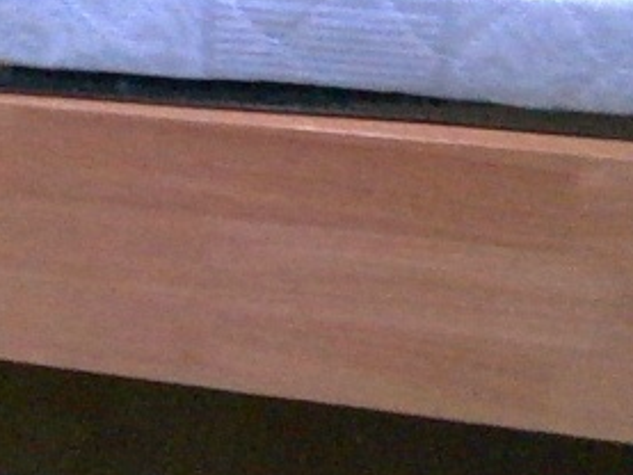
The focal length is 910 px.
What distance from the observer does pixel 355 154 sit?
0.384 meters

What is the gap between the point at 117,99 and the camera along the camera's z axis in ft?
1.323

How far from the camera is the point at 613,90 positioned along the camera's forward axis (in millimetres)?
379

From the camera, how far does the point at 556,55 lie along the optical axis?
37.3cm

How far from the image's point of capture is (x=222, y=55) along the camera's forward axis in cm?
38.8

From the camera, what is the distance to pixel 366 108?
39.4 cm

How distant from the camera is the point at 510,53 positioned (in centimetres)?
37.4

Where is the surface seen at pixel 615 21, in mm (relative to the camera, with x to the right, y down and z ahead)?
(117, -85, 364)

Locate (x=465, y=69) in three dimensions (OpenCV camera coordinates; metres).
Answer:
(0.061, -0.070, 0.380)

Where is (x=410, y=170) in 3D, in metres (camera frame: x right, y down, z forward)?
(0.039, -0.028, 0.386)

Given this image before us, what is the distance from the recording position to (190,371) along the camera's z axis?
45.6cm

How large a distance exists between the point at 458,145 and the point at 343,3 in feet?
0.244

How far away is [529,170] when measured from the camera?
1.246ft
